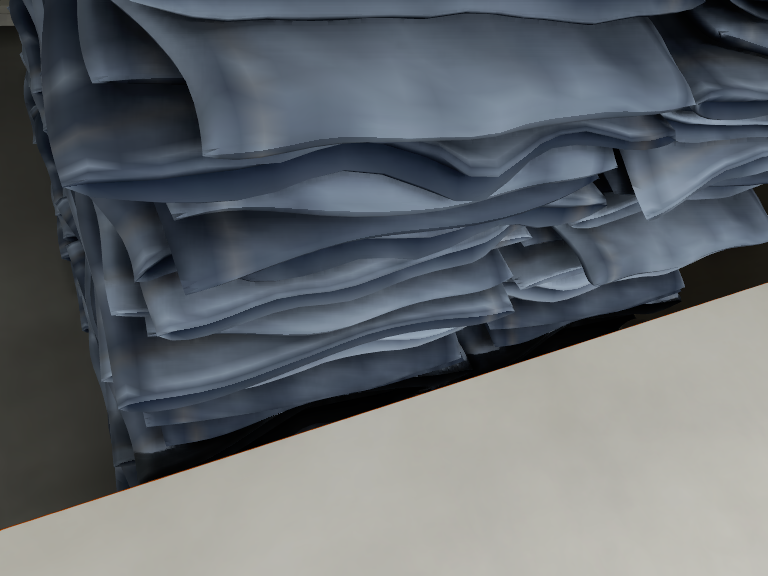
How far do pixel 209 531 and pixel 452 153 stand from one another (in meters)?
0.38

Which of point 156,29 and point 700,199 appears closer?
point 156,29

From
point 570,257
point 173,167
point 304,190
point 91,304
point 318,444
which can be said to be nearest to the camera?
point 173,167

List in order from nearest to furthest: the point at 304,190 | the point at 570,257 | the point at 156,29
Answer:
the point at 156,29 < the point at 304,190 < the point at 570,257

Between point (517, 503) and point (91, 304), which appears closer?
point (517, 503)

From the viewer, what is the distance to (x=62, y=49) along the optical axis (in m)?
0.34

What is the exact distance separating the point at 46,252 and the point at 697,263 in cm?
201.0

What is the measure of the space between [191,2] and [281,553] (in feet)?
1.48

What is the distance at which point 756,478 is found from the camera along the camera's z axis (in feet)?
2.40

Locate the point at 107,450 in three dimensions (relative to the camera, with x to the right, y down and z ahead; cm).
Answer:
(-56.6, 33.3, 126.7)

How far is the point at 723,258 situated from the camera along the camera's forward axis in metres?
2.21

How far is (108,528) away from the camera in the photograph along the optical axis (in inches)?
20.17

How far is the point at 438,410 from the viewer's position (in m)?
0.66

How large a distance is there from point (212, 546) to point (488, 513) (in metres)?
0.26

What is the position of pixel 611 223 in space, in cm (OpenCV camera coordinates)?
(24.1, -6.8, 65.4)

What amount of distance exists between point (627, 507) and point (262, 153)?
0.58m

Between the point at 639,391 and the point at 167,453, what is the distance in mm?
546

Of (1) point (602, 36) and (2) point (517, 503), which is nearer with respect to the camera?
(1) point (602, 36)

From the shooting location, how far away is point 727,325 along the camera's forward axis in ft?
2.85

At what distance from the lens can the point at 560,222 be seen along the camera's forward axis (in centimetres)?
55.6

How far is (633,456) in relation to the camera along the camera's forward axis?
699 millimetres

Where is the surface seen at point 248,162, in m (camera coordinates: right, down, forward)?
(-0.070, -0.065, 0.318)

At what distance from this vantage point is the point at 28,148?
1629mm
